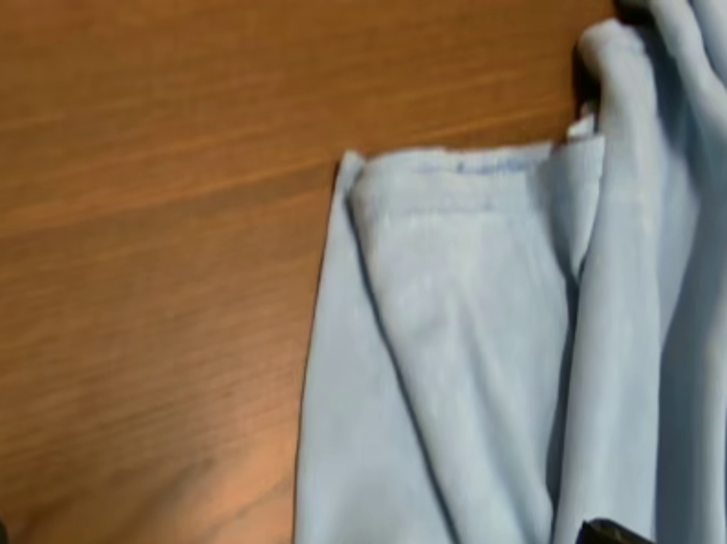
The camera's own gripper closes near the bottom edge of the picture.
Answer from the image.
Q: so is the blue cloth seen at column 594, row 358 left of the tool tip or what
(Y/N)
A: N.
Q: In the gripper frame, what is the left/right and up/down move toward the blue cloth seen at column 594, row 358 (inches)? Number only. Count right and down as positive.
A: [4.3, 1.2]
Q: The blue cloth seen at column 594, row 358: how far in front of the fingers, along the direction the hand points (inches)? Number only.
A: 4.7
